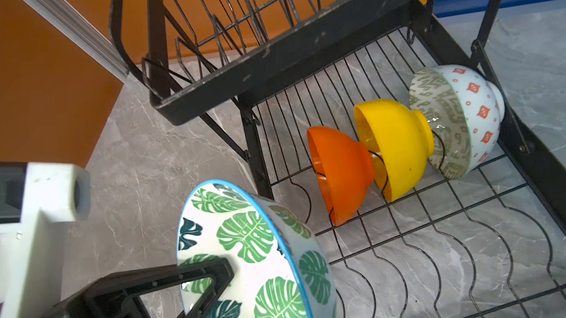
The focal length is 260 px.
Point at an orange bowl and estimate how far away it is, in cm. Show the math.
Location: (342, 162)
Edge pixels: (331, 128), (357, 209)
Size in the image = √((357 - 331)² + (209 - 128)²) = 85 px
Real size ≈ 8.5 cm
Depth = focal length · real size / size in the image = 260 · 8.5 / 85 = 26.0 cm
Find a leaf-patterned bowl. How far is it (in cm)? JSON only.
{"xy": [272, 315], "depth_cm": 18.3}
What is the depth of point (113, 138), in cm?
59.0
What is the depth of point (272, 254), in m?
0.184
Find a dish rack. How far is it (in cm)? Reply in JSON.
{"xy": [491, 268], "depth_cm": 27.6}
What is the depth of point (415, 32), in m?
0.383
